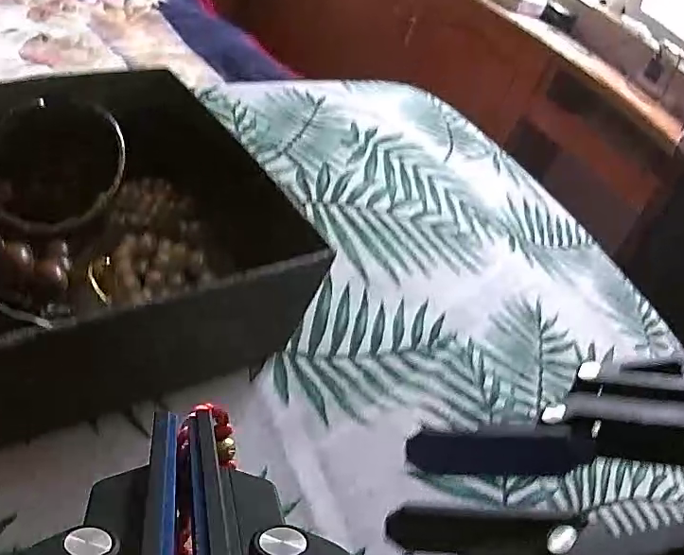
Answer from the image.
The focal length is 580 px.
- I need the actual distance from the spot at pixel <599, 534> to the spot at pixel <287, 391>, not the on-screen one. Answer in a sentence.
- The real-world distance between the spot at pixel <599, 534> and the spot at pixel <287, 391> is approximately 0.129 m.
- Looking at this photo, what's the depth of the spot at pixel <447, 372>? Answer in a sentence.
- The range from the camera to the spot at pixel <447, 372> is 0.259 m.
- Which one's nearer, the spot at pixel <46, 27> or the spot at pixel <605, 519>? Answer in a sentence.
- Looking at the spot at pixel <46, 27> and the spot at pixel <605, 519>, the camera sits closer to the spot at pixel <605, 519>.
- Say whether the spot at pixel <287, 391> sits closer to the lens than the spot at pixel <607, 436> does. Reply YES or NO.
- NO
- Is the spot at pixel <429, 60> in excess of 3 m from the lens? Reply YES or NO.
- NO
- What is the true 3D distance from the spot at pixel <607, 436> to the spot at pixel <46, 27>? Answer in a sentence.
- A string stretched from the spot at pixel <607, 436> to the spot at pixel <46, 27> would measure 1.129 m.
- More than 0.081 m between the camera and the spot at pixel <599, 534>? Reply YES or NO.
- YES
